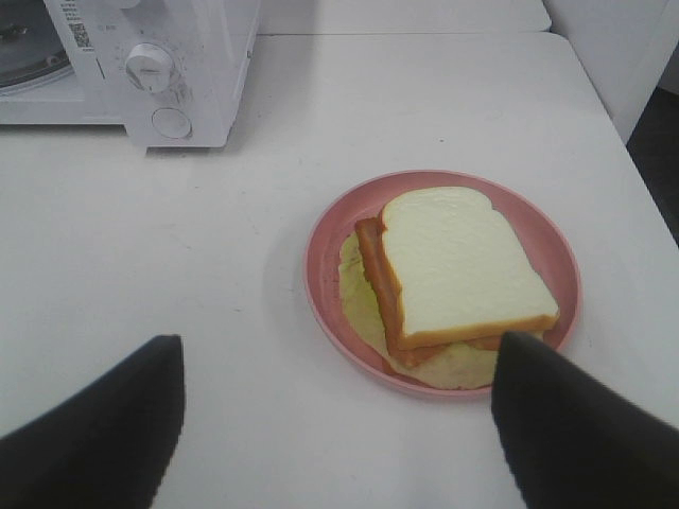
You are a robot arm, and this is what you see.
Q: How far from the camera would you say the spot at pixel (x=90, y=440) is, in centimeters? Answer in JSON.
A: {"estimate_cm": 7.7}
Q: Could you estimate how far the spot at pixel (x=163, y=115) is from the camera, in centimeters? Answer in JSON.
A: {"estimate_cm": 49.8}
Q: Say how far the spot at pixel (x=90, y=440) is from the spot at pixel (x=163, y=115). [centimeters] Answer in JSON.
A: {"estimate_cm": 46.2}
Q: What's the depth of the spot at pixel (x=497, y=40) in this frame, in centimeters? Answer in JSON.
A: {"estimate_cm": 68.5}
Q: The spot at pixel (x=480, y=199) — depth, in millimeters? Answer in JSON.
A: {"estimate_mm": 422}
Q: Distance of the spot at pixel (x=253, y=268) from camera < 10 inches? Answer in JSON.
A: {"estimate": false}
